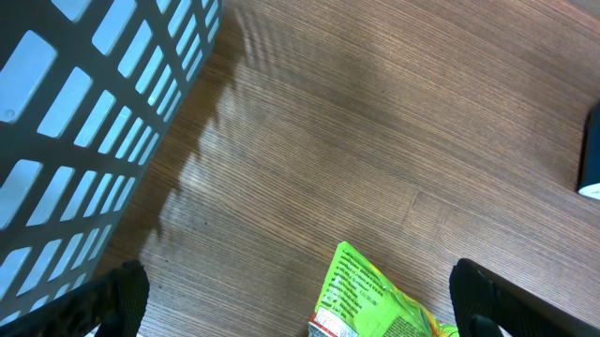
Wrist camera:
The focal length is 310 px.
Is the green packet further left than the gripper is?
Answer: no
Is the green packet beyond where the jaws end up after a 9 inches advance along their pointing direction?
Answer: no
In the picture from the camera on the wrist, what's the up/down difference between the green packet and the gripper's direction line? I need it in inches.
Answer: down: 5.6
